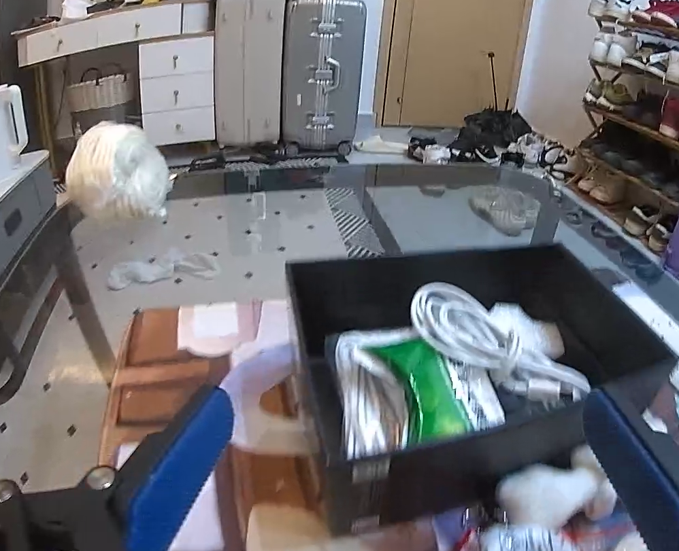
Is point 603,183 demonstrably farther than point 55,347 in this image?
Yes

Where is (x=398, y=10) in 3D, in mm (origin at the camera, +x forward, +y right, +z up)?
(1972, 272, 1473)

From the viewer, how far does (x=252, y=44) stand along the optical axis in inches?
61.21

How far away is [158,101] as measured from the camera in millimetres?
1630

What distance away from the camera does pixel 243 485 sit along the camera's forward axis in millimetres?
187

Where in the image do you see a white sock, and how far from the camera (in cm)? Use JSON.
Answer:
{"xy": [160, 270], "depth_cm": 34.2}

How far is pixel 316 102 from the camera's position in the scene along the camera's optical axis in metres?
1.75

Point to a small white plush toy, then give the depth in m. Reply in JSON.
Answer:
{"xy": [548, 488], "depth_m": 0.154}

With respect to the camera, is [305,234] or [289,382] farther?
[305,234]

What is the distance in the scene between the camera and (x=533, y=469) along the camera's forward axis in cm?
16.4

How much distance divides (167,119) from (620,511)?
1.97 meters

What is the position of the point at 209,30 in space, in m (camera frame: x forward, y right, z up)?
(1.526, -0.607, 1.041)

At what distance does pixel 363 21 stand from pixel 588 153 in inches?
45.80

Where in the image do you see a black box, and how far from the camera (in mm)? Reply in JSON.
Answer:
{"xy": [582, 284], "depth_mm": 224}

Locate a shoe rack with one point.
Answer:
(657,87)

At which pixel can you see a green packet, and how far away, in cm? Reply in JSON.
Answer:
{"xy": [433, 393], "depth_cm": 18.8}

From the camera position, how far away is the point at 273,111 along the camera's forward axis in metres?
1.75

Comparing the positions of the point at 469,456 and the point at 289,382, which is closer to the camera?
the point at 469,456

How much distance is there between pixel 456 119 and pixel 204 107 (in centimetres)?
153.4

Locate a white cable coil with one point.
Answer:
(473, 331)

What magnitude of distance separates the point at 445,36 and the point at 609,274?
2.25 m

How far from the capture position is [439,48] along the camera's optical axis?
2.14 meters

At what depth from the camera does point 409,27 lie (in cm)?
204.1
